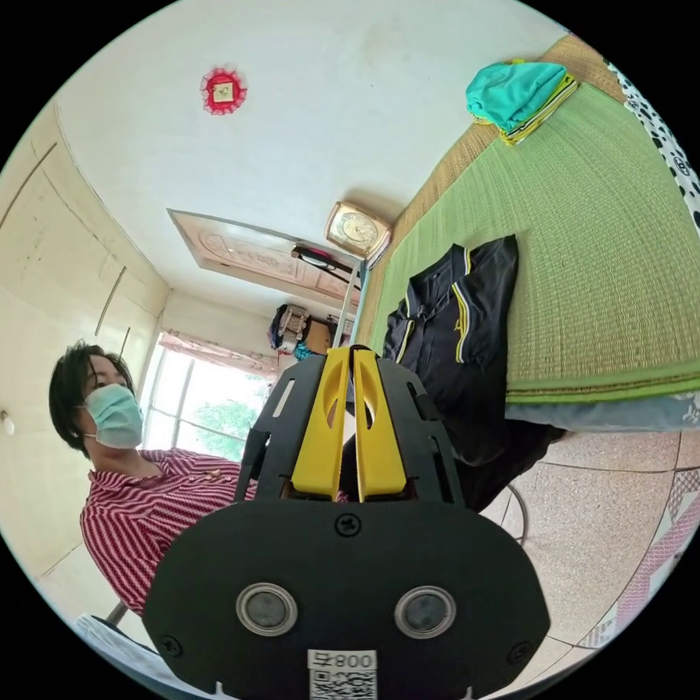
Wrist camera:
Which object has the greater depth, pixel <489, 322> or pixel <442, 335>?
pixel <442, 335>

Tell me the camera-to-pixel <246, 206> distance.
109.3 cm

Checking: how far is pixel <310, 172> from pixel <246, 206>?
52.6 cm

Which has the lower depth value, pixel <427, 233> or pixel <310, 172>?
pixel <427, 233>

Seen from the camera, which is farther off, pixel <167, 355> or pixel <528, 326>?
pixel <167, 355>

